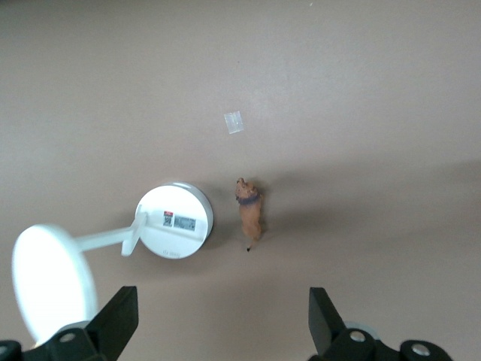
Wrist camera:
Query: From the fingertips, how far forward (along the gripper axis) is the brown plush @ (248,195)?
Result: Close to 22.7 centimeters.
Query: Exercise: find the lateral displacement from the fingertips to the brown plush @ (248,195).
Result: I'd say 1.7 centimeters to the right.
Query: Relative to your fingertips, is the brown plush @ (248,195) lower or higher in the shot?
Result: In the shot, the brown plush @ (248,195) appears higher than the fingertips.
